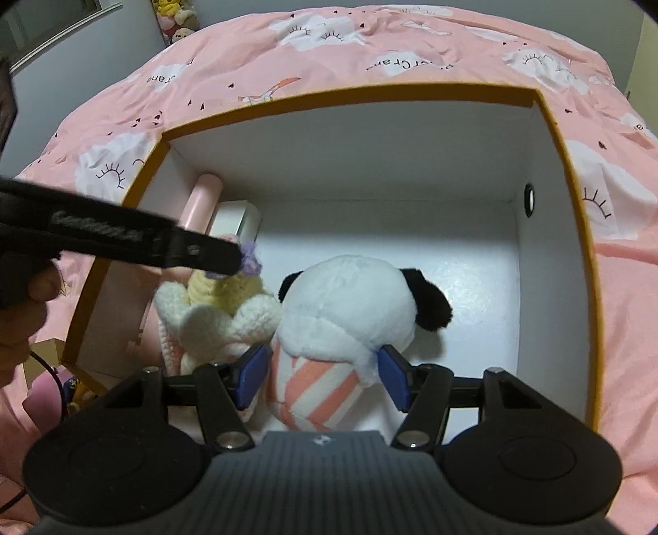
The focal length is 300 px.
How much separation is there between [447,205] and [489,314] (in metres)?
0.099

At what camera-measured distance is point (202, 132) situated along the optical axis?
22.3cm

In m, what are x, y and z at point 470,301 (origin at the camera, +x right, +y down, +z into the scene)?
(0.106, 0.017, 0.206)

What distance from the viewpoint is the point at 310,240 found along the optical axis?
271 millimetres

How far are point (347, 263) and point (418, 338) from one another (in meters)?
0.090

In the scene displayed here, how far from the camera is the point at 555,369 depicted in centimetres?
11.3

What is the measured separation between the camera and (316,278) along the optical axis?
0.154 m

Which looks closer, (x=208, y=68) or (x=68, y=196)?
(x=68, y=196)

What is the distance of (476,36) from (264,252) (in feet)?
2.759

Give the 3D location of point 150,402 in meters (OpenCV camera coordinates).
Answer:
(-0.044, 0.032, 0.065)

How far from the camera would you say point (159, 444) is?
0.165 feet

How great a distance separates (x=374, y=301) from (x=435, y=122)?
12.5 cm

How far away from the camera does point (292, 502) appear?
0.133 feet

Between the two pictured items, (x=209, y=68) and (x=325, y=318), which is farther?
(x=209, y=68)

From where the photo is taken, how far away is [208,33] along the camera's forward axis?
23.21 inches

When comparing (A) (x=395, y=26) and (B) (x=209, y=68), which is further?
(A) (x=395, y=26)

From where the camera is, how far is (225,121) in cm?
20.9

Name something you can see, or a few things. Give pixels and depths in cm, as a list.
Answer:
- panda plush (350,304): 14.0 cm
